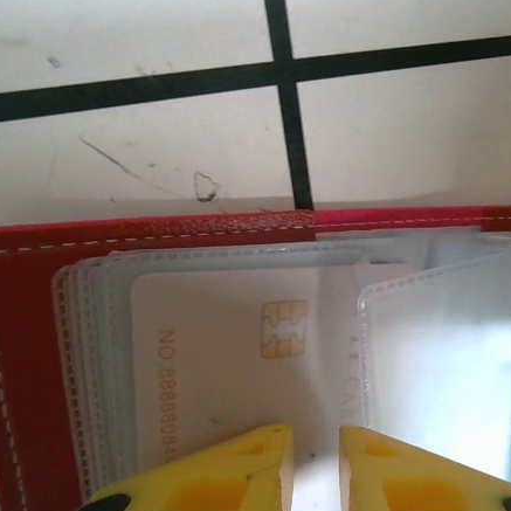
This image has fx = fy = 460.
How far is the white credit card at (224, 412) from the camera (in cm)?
9.0
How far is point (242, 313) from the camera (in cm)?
8.5
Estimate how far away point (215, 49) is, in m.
0.077
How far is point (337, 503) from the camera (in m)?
0.103
